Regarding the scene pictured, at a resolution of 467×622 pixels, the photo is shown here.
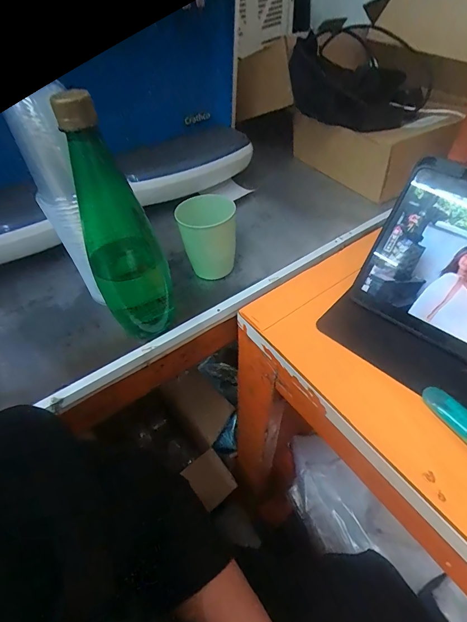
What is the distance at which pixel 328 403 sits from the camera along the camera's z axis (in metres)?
0.36

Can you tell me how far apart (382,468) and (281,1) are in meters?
0.98

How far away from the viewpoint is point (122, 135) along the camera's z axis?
0.47 metres

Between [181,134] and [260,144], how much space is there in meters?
0.20

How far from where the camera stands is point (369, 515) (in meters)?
0.80

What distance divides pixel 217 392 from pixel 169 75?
2.160 feet

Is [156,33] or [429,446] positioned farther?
[156,33]

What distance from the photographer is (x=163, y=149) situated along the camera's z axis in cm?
62.9

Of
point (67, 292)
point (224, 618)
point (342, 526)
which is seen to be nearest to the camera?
point (224, 618)

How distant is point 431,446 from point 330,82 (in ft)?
1.75

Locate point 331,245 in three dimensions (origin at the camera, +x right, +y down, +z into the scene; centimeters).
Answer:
(14.7, -9.7, 51.6)

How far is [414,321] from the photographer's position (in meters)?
0.40

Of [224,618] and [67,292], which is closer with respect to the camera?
[224,618]

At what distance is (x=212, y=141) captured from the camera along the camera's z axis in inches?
29.79

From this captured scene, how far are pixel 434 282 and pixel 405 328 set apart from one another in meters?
0.06

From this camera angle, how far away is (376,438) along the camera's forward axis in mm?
335

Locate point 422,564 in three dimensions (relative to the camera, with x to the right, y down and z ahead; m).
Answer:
(0.413, 0.554, 0.753)

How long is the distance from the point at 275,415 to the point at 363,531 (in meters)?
0.48

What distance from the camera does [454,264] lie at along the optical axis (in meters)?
0.37

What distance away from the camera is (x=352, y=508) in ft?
2.65

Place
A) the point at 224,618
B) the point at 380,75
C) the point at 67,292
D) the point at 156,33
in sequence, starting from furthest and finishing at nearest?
the point at 380,75, the point at 67,292, the point at 156,33, the point at 224,618

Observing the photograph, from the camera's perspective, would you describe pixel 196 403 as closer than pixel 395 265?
No

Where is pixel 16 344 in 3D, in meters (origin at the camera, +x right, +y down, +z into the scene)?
(-0.282, 0.043, 0.448)
